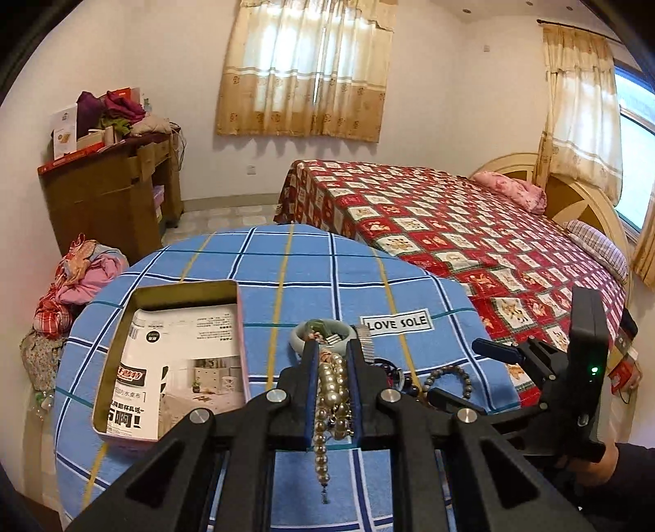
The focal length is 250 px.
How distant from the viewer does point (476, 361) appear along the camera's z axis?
25.9 centimetres

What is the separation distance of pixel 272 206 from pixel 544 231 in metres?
2.184

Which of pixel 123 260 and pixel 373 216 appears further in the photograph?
pixel 123 260

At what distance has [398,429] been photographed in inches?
2.53

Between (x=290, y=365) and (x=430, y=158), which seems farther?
(x=430, y=158)

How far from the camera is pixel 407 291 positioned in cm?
35.9

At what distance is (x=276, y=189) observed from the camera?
7.278 feet

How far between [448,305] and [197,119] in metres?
2.229

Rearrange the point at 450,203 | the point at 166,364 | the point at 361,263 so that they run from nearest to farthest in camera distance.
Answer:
the point at 166,364 → the point at 361,263 → the point at 450,203

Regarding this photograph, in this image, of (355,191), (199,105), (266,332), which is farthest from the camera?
(199,105)

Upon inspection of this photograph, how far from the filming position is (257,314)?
1.024ft

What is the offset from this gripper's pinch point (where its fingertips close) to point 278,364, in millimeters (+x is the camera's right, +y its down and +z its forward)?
(-55, 54, 126)

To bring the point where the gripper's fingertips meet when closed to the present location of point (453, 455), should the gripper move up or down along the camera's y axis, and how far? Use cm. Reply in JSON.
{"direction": "down", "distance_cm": 1.7}

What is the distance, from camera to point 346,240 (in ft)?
1.597

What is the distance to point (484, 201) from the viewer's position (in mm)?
1200

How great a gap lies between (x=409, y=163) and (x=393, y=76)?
979mm

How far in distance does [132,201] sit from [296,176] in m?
0.865

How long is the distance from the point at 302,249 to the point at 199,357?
0.259 metres

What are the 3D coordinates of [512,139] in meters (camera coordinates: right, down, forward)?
(1.673, -1.316, 1.583)

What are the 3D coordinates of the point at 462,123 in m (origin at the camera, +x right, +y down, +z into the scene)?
(1.429, -1.713, 2.049)

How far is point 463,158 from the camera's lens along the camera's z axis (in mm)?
2191

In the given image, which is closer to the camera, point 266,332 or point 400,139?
point 266,332

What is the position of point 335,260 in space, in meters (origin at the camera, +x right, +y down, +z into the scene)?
(0.008, -0.035, 0.416)

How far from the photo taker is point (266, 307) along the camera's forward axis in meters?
0.324

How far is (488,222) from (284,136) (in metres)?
1.816

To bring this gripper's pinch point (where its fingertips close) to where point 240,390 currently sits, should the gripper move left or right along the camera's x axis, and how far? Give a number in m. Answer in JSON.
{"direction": "left", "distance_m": 0.089}

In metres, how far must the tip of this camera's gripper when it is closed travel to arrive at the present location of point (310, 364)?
0.033
